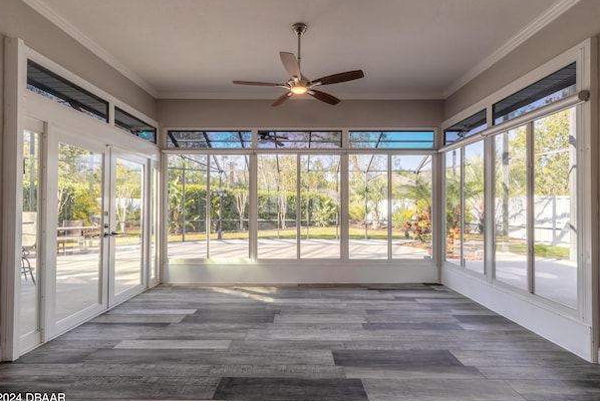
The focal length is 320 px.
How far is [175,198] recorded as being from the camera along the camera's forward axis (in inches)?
212

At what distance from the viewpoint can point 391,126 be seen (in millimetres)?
5319

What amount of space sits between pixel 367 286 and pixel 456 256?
4.73 ft

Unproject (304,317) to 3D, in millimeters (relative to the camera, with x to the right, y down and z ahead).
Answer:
(53, 1338, 3655)

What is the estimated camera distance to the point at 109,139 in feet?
12.8

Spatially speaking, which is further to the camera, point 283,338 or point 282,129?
point 282,129

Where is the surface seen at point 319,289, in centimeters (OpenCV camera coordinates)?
(30, 137, 493)

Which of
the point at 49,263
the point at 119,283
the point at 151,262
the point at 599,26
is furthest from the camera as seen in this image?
the point at 151,262

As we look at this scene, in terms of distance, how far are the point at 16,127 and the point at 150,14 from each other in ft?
5.14

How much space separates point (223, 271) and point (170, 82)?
3058 millimetres

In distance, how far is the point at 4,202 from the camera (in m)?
2.63

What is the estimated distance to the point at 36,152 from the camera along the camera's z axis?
2.95 m

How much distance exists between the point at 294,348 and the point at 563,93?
11.1 feet

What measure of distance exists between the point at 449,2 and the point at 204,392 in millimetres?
3787

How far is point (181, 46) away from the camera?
3.77 m

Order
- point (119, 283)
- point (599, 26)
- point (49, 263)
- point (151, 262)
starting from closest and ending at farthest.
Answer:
point (599, 26) → point (49, 263) → point (119, 283) → point (151, 262)

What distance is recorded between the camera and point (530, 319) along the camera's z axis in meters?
3.27

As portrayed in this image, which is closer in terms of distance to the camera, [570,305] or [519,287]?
[570,305]

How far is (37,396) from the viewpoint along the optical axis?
2174 millimetres

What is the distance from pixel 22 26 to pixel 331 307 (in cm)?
416

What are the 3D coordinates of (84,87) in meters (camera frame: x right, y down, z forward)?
(-2.35, -1.23, 3.56)

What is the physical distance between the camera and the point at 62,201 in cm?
328
